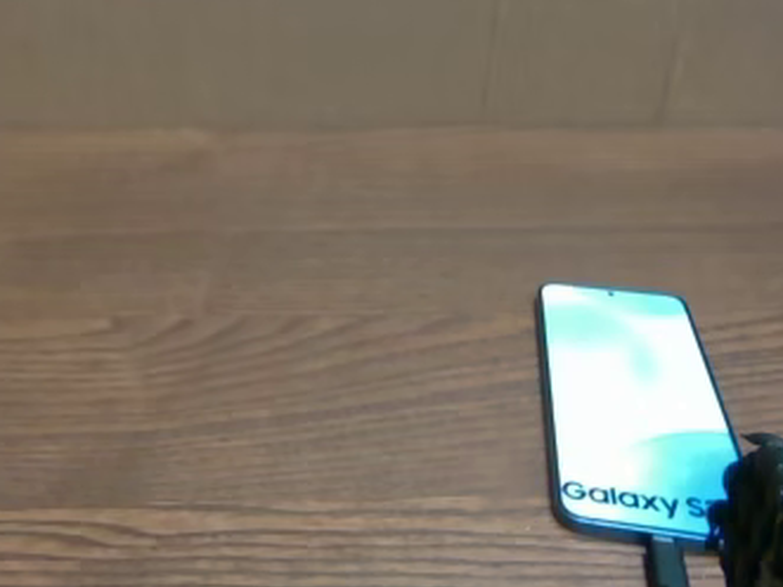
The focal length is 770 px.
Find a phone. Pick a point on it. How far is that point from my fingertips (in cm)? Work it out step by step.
Where the fingertips would meet: at (301, 503), depth ≈ 9.5 cm
Phone: at (635, 417), depth ≈ 32.9 cm
Ahead = object depth − fingertip depth = 32.9 − 9.5 = 23.4 cm
Right of the fingertips ≈ 14.1 cm
Down from the fingertips ≈ 4.7 cm
Distance = √(ahead² + right² + down²) = √(23.4² + 14.1² + 4.7²) = 27.7 cm
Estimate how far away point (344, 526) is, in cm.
29.1
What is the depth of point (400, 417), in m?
0.340
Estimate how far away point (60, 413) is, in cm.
34.3
